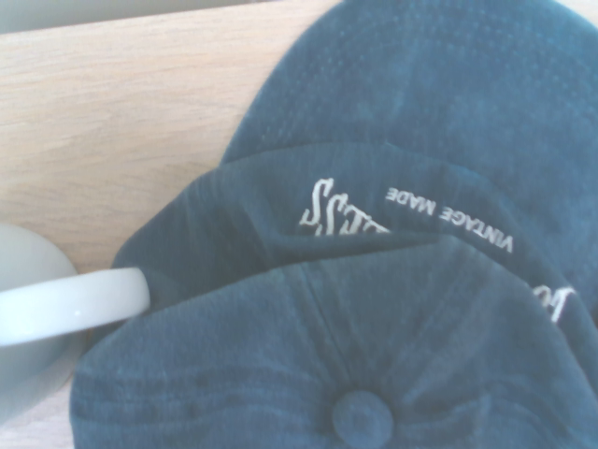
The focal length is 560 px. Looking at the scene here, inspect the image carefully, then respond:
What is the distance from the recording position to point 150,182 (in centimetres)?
21.1

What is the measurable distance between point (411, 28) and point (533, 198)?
76mm

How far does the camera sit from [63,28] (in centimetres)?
21.4

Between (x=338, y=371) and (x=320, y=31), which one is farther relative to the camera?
(x=320, y=31)

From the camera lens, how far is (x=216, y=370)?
5.84 inches

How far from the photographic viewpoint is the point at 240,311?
0.154 m

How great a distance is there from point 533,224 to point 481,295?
0.196 ft

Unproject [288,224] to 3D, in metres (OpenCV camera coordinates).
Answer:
(-0.004, 0.002, 0.196)

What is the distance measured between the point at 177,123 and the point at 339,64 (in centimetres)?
6.4

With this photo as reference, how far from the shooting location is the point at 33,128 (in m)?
0.211

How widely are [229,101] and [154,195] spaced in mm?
45

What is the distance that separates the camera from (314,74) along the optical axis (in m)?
0.211

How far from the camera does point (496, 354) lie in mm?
157

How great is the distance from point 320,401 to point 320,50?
0.126 metres

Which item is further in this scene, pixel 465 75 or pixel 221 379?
pixel 465 75

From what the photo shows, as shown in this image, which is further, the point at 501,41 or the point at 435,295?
the point at 501,41

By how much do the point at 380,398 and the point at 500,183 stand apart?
9.4cm

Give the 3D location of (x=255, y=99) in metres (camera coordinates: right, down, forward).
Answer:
(-0.017, -0.045, 0.211)

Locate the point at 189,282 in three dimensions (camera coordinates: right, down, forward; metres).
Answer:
(-0.037, 0.021, 0.190)

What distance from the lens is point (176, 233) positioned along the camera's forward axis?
19.6cm

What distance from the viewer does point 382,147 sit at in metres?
0.204
